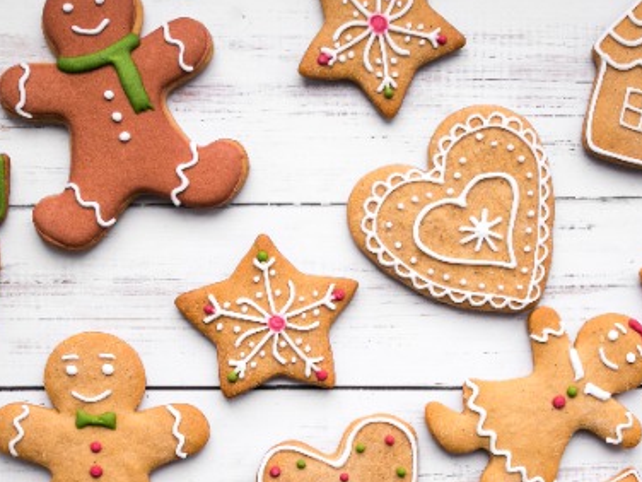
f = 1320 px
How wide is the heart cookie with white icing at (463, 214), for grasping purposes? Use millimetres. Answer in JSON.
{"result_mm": 77}

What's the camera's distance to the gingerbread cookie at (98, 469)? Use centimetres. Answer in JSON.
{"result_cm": 50.4}

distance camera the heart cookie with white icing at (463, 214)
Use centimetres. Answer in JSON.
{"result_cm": 51.8}

